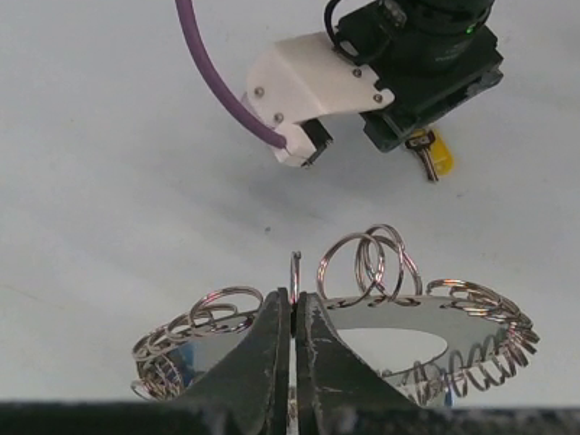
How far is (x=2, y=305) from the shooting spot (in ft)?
1.404

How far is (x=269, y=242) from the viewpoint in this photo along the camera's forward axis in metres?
0.426

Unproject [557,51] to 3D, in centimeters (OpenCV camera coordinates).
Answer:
(22.7, -14.1, 47.8)

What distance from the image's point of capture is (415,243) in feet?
1.339

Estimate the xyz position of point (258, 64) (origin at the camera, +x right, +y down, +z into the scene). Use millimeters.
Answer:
(-18, -86, 322)

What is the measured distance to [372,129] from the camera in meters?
0.346

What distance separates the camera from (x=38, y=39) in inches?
22.50

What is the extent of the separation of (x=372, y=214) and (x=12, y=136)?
1.087 feet

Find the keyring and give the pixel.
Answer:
[454,321]

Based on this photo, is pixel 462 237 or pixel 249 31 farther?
pixel 249 31

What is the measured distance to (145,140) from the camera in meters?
0.491

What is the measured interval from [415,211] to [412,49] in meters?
0.141

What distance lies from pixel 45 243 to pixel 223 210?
0.145 m

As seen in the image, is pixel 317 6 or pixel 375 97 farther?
pixel 317 6

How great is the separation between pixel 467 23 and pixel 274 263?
209 mm

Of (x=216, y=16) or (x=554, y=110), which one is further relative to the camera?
(x=216, y=16)

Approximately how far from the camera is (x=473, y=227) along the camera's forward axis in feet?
1.339

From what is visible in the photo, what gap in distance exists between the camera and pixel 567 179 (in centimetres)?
41.8
